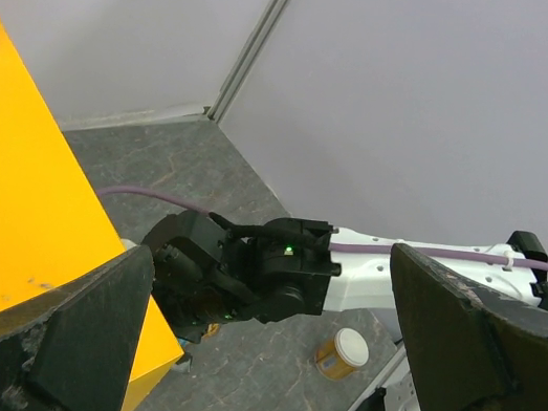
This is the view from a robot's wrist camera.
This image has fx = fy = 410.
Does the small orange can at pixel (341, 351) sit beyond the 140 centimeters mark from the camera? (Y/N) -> N
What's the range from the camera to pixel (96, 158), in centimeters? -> 77.0
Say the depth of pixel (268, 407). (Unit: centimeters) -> 62.4
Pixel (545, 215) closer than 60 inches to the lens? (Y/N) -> Y
